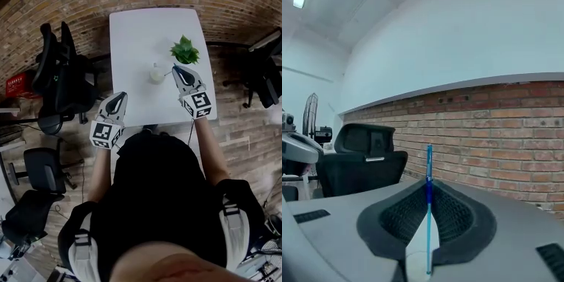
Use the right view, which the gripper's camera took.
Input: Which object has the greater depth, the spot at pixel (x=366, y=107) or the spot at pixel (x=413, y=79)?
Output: the spot at pixel (x=366, y=107)
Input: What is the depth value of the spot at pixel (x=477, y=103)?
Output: ~0.636 m
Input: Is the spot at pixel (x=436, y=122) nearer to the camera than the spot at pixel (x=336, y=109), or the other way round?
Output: the spot at pixel (x=436, y=122)
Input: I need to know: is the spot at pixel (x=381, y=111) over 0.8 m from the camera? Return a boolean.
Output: true
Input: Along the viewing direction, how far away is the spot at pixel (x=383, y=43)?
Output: ~1.104 m
